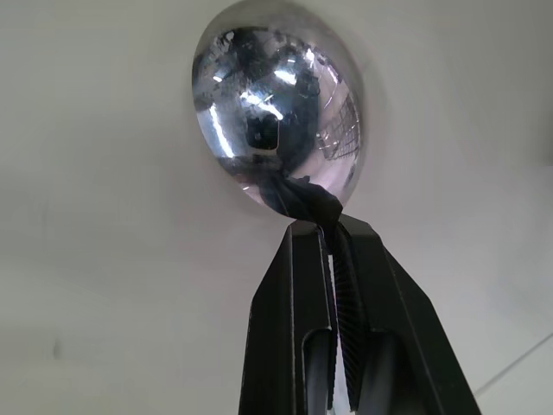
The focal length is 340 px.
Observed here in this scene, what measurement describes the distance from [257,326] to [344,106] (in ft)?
0.215

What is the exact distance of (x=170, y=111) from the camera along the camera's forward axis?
87 mm

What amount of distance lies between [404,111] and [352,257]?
63mm

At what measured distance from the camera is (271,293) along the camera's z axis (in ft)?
0.215

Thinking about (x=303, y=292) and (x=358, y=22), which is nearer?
(x=303, y=292)

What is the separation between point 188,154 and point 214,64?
2.4 cm

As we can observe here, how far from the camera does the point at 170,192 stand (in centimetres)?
9.4

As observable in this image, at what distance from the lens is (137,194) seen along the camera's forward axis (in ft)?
0.303

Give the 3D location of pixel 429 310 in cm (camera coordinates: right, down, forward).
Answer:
(2.9, 1.9, 6.3)

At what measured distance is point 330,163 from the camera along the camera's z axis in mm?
97

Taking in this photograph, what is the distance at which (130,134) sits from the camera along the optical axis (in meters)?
0.086

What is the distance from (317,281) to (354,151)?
49 mm

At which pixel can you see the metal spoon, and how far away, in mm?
[278,118], 90 mm

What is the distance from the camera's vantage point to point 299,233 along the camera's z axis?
0.263ft

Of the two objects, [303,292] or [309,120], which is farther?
[309,120]

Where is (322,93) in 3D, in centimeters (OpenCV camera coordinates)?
(1.4, -3.1, 9.3)

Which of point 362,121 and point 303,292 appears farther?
point 362,121

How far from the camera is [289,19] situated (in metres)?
0.087
